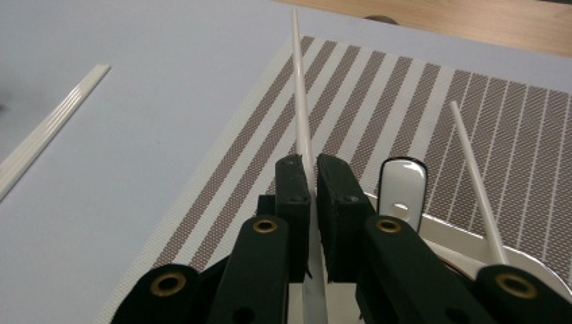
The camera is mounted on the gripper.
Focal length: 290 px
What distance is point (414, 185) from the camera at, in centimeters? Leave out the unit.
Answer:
11.0
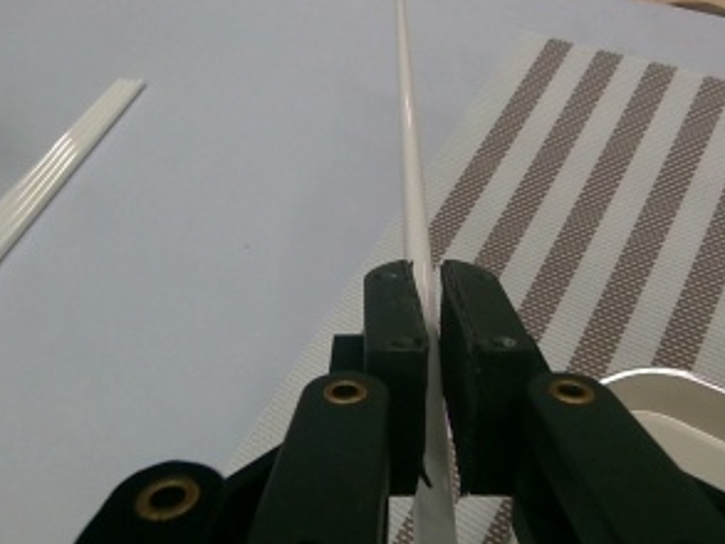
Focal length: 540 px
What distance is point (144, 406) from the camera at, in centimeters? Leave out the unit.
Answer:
19.7
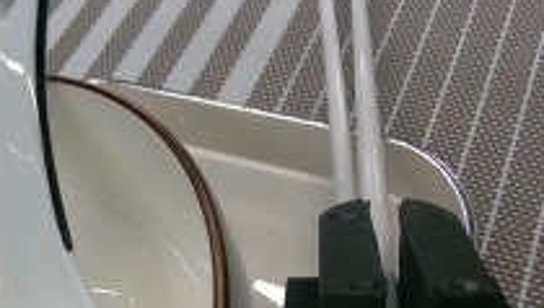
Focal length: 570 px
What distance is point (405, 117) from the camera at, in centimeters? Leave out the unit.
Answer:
17.8
